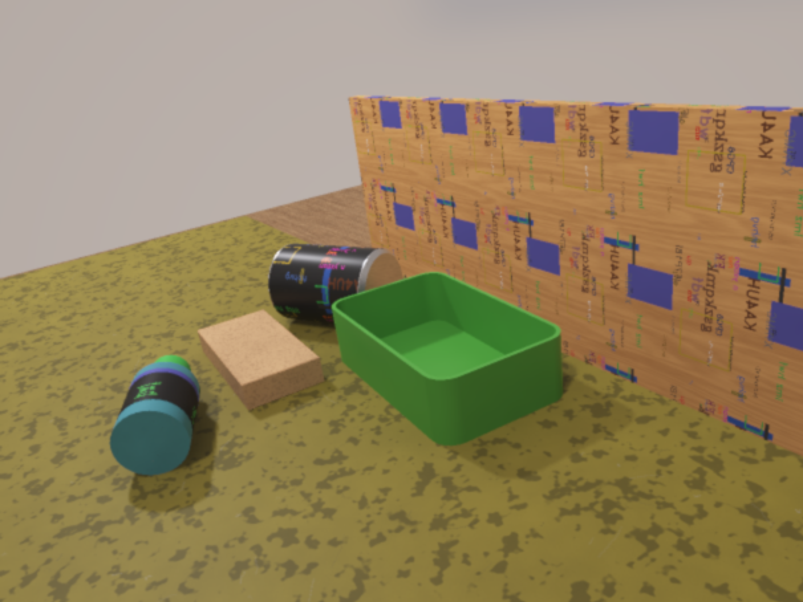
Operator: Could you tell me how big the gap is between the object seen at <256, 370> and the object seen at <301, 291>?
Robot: 0.9 centimetres
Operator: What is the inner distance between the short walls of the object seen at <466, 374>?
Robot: 17.4 centimetres
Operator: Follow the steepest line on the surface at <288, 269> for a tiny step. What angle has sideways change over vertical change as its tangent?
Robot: 41 degrees
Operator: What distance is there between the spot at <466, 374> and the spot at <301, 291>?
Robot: 24.0 centimetres
